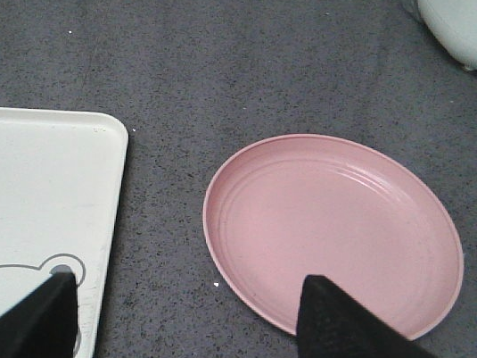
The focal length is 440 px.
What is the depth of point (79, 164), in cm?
40.0
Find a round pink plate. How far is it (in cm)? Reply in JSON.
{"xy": [300, 204], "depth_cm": 38.2}
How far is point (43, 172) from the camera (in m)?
0.393
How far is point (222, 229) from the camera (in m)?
0.355
